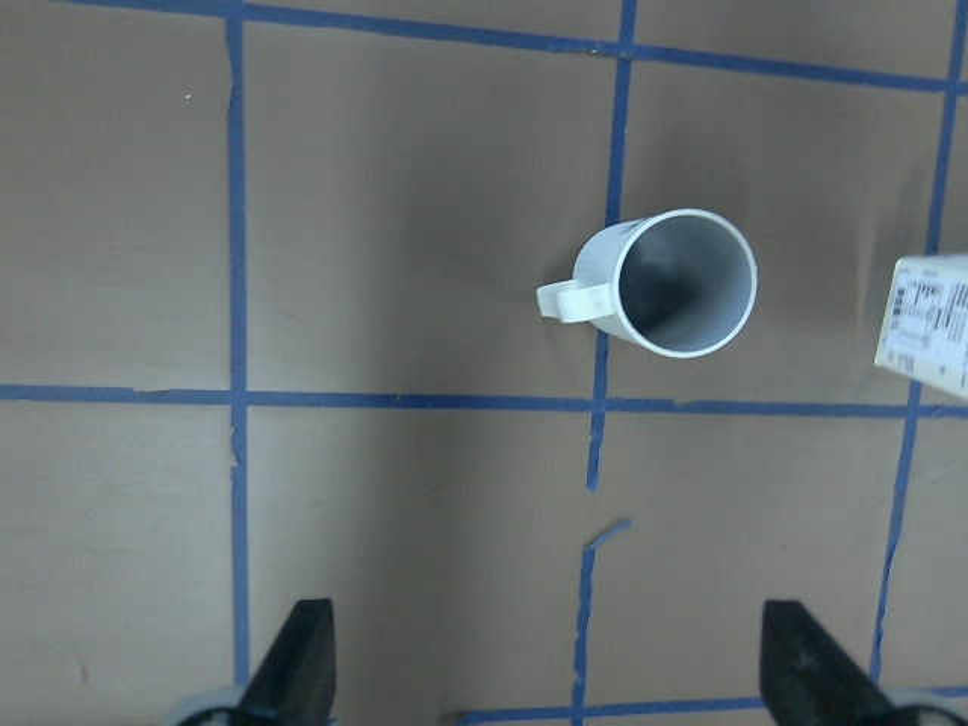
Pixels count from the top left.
Do we move right or left to line up with the mug? Format: JSON
Answer:
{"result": "right"}
Self-check: in my camera frame, up or down to aim at the mug? Format: JSON
Answer:
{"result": "up"}
At what distance from the camera does the mug appear in centimetres? Format: JSON
Answer:
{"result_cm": 47.7}
